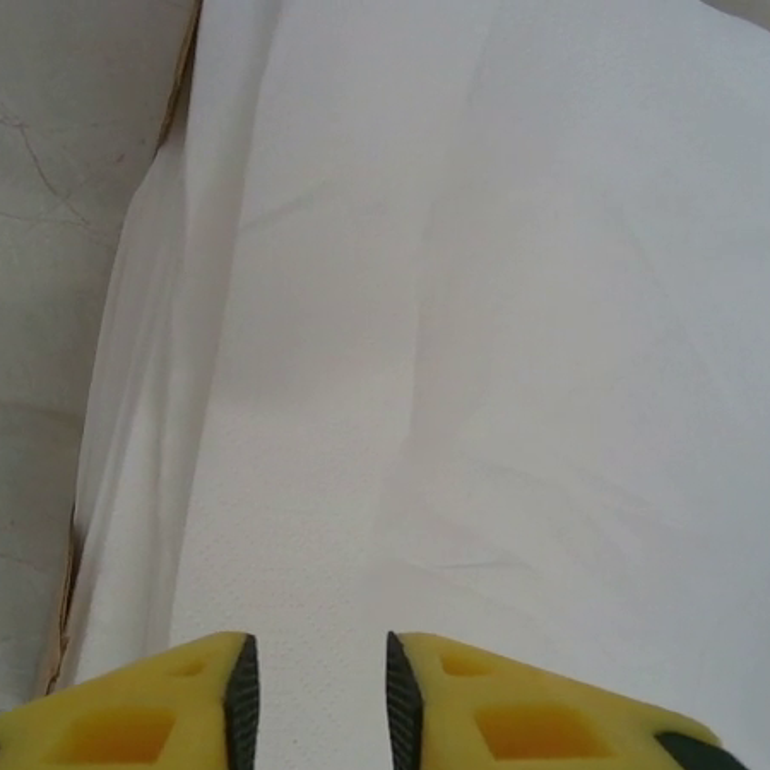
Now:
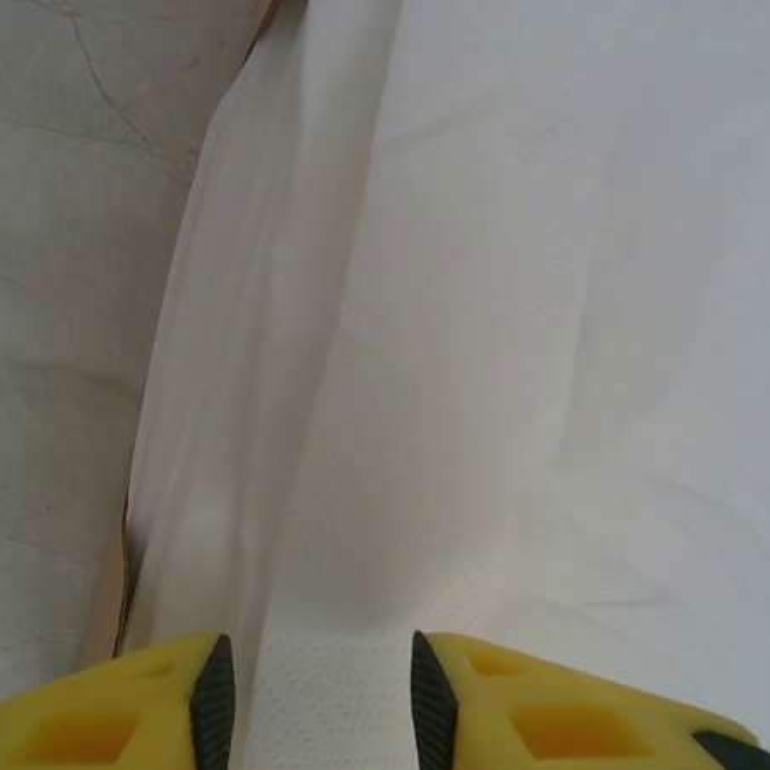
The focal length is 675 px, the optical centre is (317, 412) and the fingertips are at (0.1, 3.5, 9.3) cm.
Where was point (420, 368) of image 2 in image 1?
[286, 386]
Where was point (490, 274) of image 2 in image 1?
[336, 313]
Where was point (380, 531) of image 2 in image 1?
[263, 511]
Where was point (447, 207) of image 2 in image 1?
[299, 266]
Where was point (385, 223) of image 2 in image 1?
[251, 280]
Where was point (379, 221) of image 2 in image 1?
[246, 279]
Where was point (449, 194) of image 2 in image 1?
[299, 256]
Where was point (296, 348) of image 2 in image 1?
[190, 374]
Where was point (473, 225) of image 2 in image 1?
[320, 277]
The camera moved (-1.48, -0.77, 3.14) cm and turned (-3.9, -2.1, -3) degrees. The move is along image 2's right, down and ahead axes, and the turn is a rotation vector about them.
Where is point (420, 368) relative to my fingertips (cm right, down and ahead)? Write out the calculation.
Match in image 1: (286, 386)
Lens distortion: small
Without the rotation = (286, 386) rotated by (3.9, 2.1, 3) degrees = (313, 339)
Shift in x = 313 - 420 = -107 px
Pixels from centre = 313 - 317 = -4 px
Depth = (focal length × move right - pixels from centre × move ahead) / shift = (675 × (-1.48) - (-4) × 3.14) / (-107) = (-999 - (-12.56)) / (-107) = -986.44 / (-107) = 9.2 cm
Right of the camera = (x - centre x) × depth / focal length = (420 - 317) × 9.2 / 675 = 1.4 cm
Down from the camera = (y - centre y) × depth / focal length = (368 - 412) × 9.2 / 675 = -0.6 cm
Offset = (right, down, depth) - fingertips = (1.4, -0.6, 9.2) - (0.1, 3.5, 9.3) = (1.3, -4.1, -0.1) cm
Between the fingers? no
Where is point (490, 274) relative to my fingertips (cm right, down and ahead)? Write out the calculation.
Match in image 1: (336, 313)
Lens distortion: small
Without the rotation = (336, 313) rotated by (3.9, 2.1, 3) degrees = (368, 267)
Shift in x = 368 - 490 = -122 px
Pixels from centre = 368 - 317 = 51 px
Depth = (focal length × move right - pixels from centre × move ahead) / shift = (675 × (-1.48) - 51 × 3.14) / (-122) = (-999 - 160.14) / (-122) = -1159.14 / (-122) = 9.5 cm
Right of the camera = (x - centre x) × depth / focal length = (490 - 317) × 9.5 / 675 = 2.4 cm
Down from the camera = (y - centre y) × depth / focal length = (274 - 412) × 9.5 / 675 = -1.9 cm
Offset = (right, down, depth) - fingertips = (2.4, -1.9, 9.5) - (0.1, 3.5, 9.3) = (2.3, -5.4, 0.2) cm
Between the fingers? no
